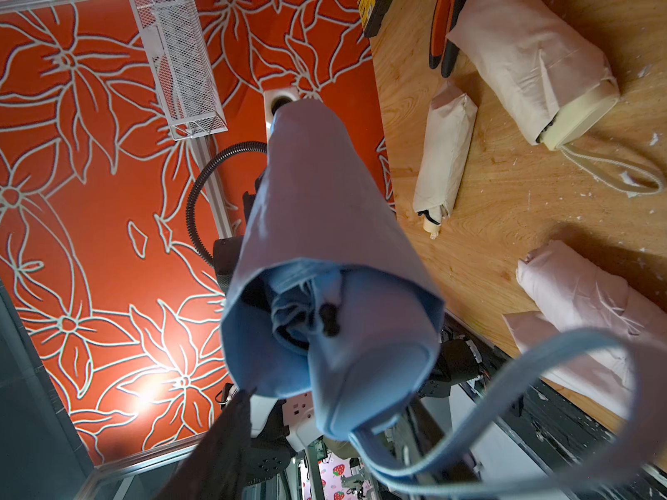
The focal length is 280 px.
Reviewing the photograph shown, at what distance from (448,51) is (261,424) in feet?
1.777

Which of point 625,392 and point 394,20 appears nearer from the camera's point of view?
point 625,392

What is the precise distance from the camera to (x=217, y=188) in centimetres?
64.1

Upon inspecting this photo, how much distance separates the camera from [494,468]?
1.724 ft

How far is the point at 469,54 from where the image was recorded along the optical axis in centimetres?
28.7

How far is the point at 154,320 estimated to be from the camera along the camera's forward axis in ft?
2.270

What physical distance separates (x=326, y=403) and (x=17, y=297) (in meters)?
0.918

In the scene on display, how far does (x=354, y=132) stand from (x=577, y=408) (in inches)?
24.15

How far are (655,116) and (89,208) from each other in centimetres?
88.2

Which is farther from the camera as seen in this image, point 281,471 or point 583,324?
point 281,471

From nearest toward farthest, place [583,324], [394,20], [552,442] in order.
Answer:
[583,324] → [552,442] → [394,20]

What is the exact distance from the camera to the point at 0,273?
607 mm

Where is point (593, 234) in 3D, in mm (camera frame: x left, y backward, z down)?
(-232, -258, -13)

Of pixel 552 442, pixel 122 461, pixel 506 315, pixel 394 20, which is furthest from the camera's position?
pixel 122 461

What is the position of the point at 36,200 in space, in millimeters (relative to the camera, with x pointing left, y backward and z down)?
(656, -593, -102)

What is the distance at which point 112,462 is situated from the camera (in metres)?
0.747

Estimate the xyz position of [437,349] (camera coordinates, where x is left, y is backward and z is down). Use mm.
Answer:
(-24, -65, 21)

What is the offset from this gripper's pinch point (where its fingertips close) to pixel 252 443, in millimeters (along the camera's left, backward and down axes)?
(115, -309, 210)

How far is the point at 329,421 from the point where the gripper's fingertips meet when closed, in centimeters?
2.4

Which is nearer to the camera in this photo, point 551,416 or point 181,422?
point 551,416

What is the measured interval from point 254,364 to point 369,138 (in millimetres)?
691

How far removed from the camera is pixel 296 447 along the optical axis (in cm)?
42.8

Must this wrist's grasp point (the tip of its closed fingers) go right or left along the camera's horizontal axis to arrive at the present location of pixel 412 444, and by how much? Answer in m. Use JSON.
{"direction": "right", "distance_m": 0.025}

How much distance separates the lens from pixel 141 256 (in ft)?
2.156

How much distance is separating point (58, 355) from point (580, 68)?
3.384 ft

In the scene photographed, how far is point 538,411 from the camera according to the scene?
1.255 ft

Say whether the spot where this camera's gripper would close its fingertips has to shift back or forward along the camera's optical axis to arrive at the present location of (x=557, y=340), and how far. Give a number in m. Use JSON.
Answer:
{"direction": "back", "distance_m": 0.044}
